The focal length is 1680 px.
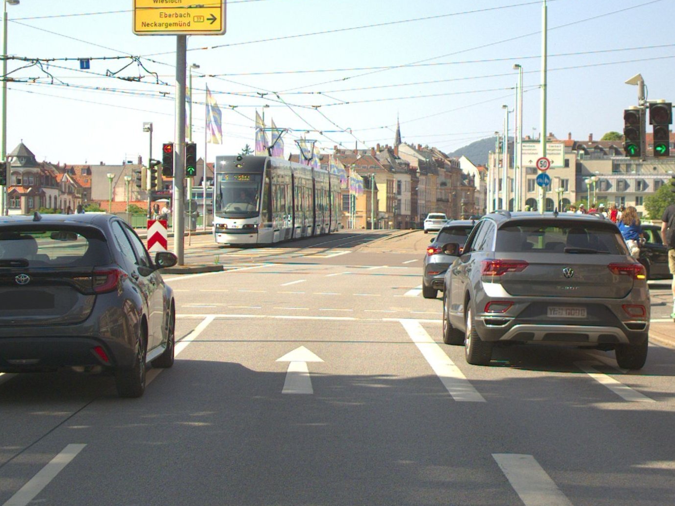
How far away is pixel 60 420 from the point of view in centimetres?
1200

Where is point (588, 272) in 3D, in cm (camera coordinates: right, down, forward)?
(236, 18, 1581)

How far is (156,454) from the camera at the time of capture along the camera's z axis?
10.5 m

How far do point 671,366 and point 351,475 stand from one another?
849 cm

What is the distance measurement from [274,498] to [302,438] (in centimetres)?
221

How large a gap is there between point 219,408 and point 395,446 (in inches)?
89.6

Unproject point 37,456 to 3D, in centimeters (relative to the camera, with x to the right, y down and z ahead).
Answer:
(-185, 125, 1034)

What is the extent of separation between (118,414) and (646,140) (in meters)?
17.6

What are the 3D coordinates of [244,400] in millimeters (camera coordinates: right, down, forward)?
(-733, 1155, 13228)

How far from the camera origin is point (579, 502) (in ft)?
29.4

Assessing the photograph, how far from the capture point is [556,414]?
505 inches

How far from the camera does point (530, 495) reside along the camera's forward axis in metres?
9.03

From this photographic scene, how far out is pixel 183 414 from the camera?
12.4 meters

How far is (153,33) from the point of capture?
41470 millimetres

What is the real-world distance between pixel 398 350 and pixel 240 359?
6.95 feet

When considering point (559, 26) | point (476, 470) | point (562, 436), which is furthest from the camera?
point (559, 26)

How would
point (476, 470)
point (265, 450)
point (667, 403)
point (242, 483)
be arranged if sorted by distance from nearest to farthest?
point (242, 483) → point (476, 470) → point (265, 450) → point (667, 403)

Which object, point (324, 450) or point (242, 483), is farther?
point (324, 450)

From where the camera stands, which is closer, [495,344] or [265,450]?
[265,450]

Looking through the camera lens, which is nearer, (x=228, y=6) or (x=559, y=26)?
(x=228, y=6)

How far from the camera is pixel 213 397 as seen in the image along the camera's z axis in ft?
44.5

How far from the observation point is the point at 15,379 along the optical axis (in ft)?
42.6

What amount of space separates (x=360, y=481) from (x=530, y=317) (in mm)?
6579
